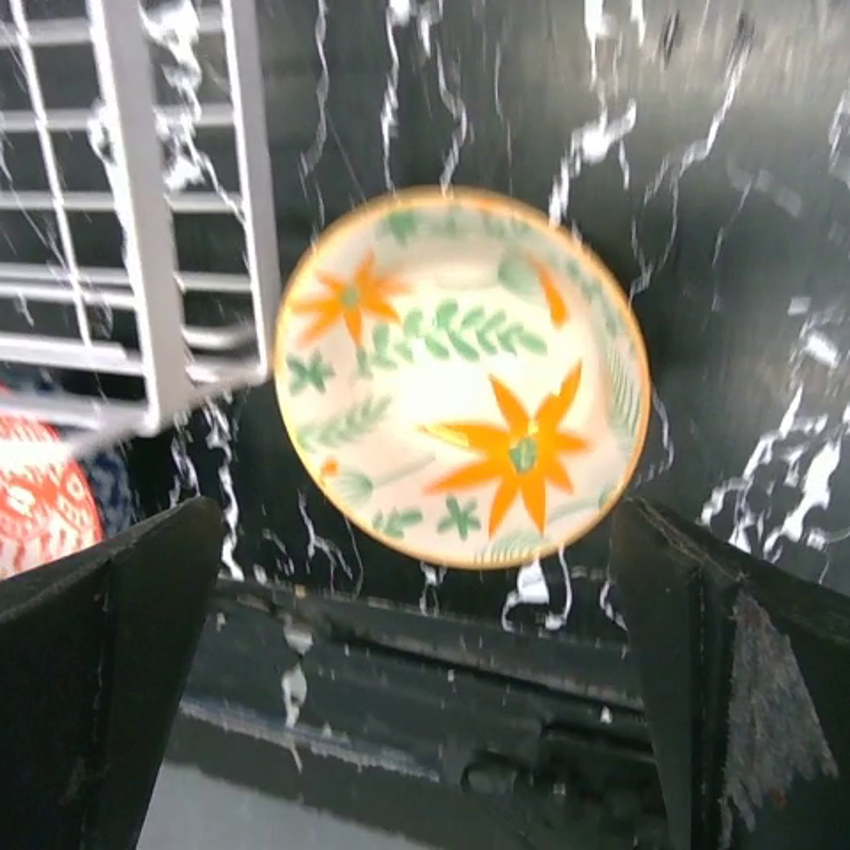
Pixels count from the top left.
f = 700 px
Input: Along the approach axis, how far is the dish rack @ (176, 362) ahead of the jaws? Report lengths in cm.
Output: approx. 5.1cm
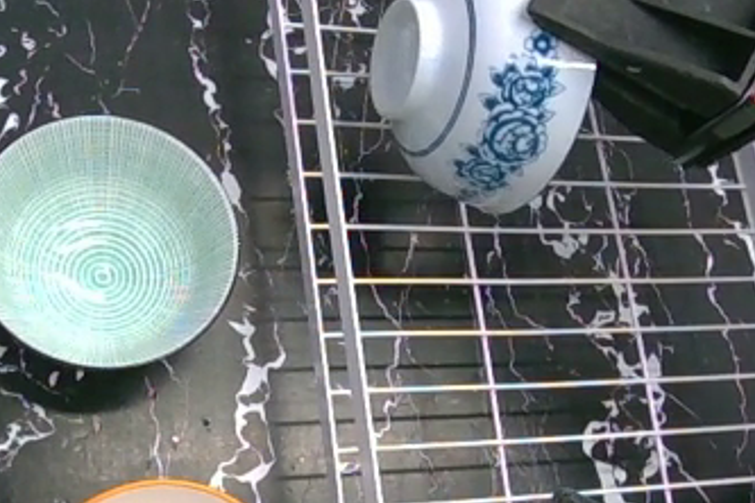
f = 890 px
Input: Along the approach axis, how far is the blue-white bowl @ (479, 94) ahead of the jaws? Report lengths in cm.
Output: approx. 21.6cm
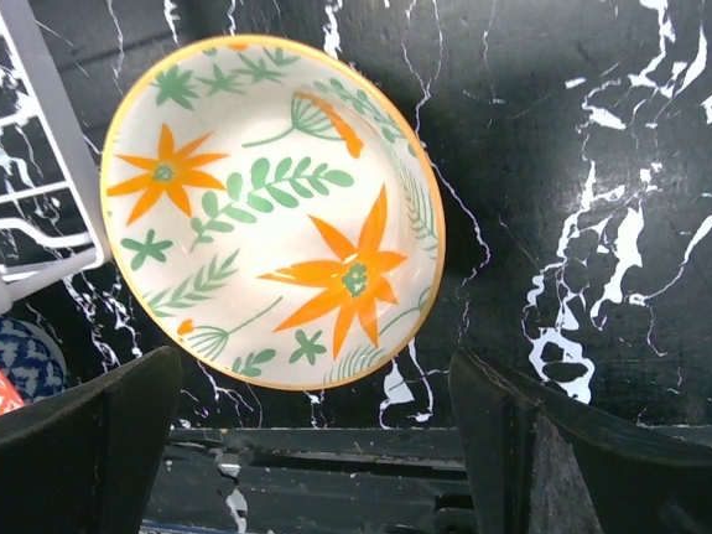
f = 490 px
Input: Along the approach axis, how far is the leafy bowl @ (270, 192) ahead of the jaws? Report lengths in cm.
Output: approx. 8.1cm
